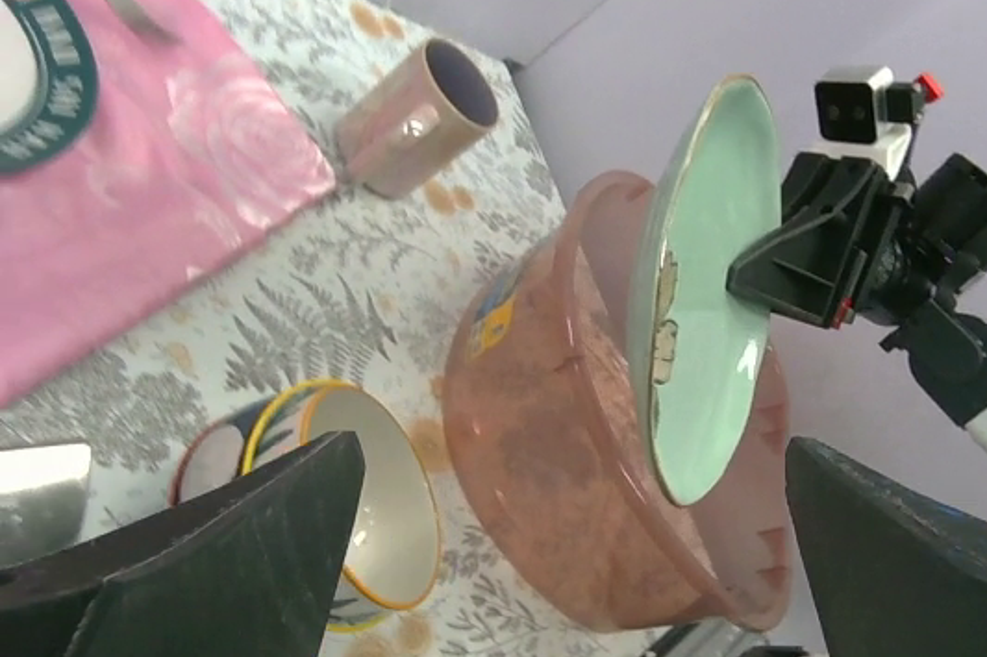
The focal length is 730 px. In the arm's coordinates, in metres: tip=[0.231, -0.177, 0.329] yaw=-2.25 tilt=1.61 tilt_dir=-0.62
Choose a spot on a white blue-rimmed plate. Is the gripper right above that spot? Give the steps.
White blue-rimmed plate: pixel (47, 60)
Spot straight below the gripper: below the image
Offset right in the image ≈ -0.149 m
Offset up in the image ≈ 0.319 m
Image right, in the arm's axes = (cos(yaw), sin(yaw)) = (cos(-2.25), sin(-2.25)) = (-0.628, -0.778)
Image up, in the arm's axes = (-sin(yaw), cos(yaw)) = (0.778, -0.628)
Move = offset right × image right + offset up × image up = -0.149 × (-0.628, -0.778) + 0.319 × (0.778, -0.628) = (0.342, -0.084) m
Goal = tip + move = (0.231, -0.177) + (0.342, -0.084) = (0.573, -0.261) m
Length of the move = √(0.342² + (-0.084)²) = 0.352 m
Lined up (within 0.02 m)? 0.352 ≥ 0.02, so no
